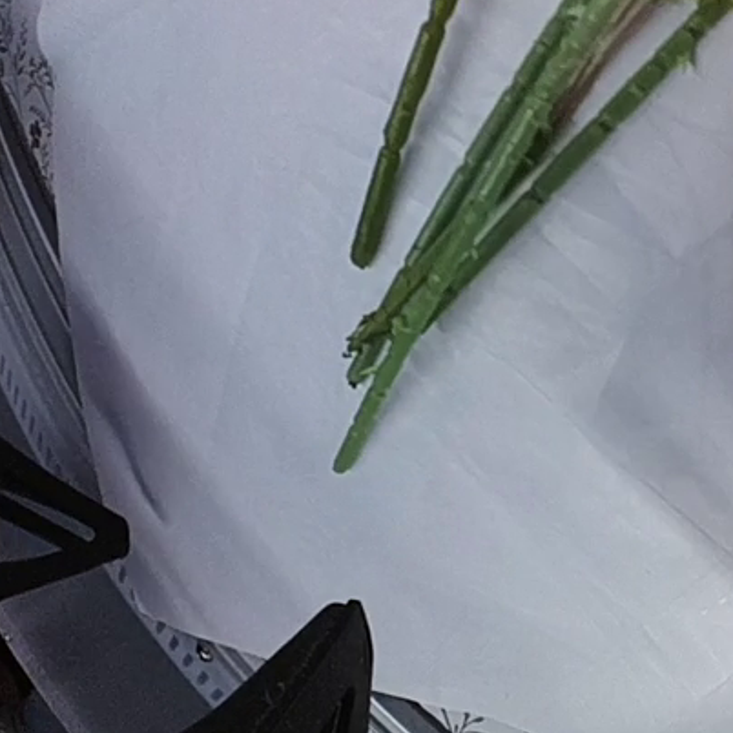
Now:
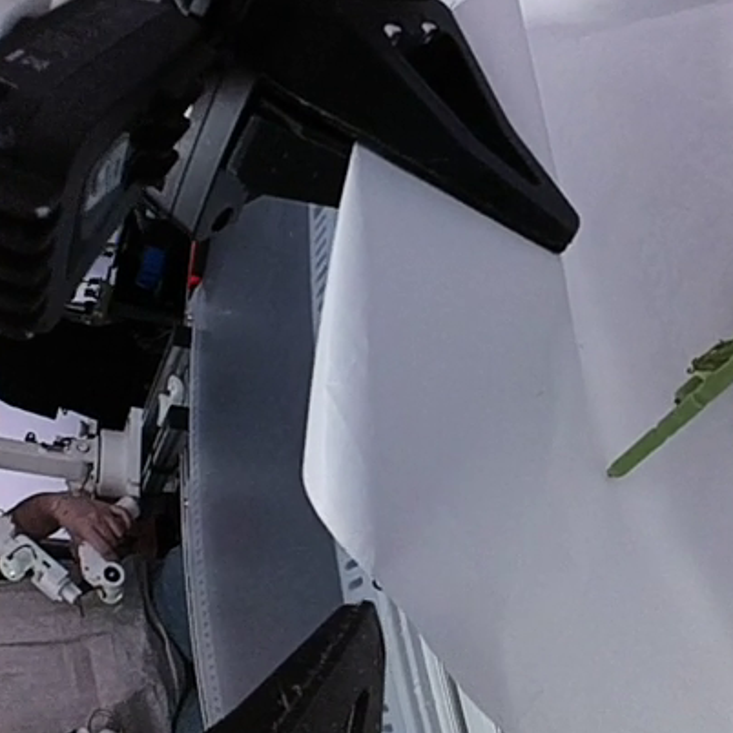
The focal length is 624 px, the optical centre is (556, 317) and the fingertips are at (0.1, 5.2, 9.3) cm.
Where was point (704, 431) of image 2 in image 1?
[403, 399]
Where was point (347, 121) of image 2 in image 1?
out of view
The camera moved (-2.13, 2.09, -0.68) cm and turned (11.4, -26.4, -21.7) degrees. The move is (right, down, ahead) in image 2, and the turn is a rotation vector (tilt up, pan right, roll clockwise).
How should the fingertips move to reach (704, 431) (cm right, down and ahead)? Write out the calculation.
In image 1: (403, 399)
Lens distortion: small
Corrected for the turn = (403, 399) rotated by (-11.4, 26.4, 21.7) degrees = (645, 517)
Parallax in y = 517 - 431 = 86 px
Pixels from centre = 517 - 317 = 200 px
Depth = (focal length * move down - pixels from centre * move ahead) / parallax = (624 * 2.09 - 200 * (-0.68)) / 86 = (1304.16 - (-136)) / 86 = 1440.16 / 86 = 16.7 cm
Right of the camera = (x - centre x) * depth / focal length = (704 - 556) * 16.7 / 624 = 4.0 cm
Down from the camera = (y - centre y) * depth / focal length = (431 - 317) * 16.7 / 624 = 3.1 cm
From the fingertips = (right, down, depth) - fingertips = (4.0, 3.1, 16.7) - (0.1, 5.2, 9.3) = (3.9, -2.1, 7.4) cm
Between the fingers? no
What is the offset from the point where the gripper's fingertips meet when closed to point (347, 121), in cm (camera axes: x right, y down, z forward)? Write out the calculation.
In image 1: out of view, so can't triangulate
Depth by eye: about 12.0 cm
Right of the camera: about -4.3 cm
Down from the camera: about -4.1 cm
From the fingertips = (right, down, depth) - fingertips = (-4.3, -4.1, 12.0) - (0.1, 5.2, 9.3) = (-4.4, -9.3, 2.7) cm
Between the fingers? no
